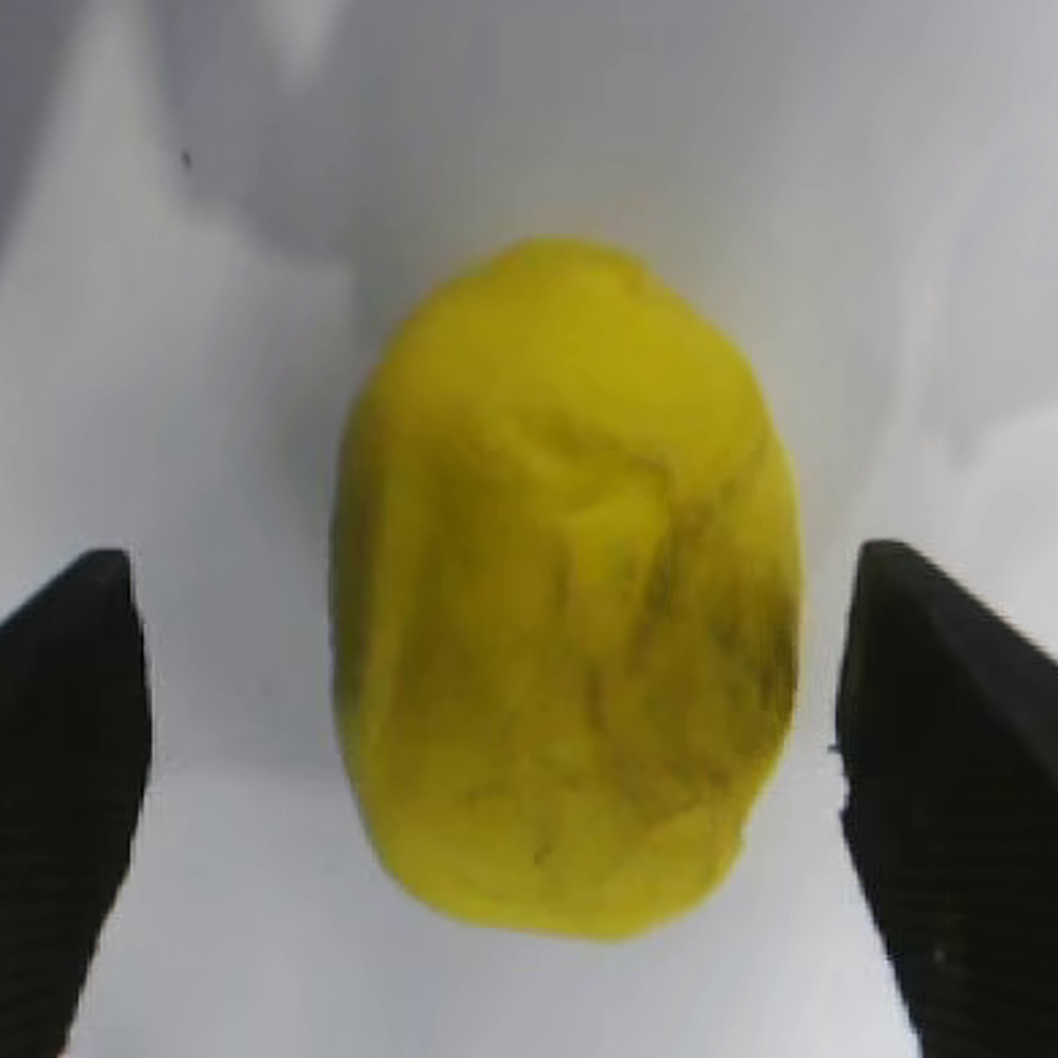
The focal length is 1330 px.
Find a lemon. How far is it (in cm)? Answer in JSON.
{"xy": [565, 584], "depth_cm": 11.5}
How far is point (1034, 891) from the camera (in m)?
0.083
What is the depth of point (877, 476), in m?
0.152
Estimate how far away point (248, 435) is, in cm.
16.5
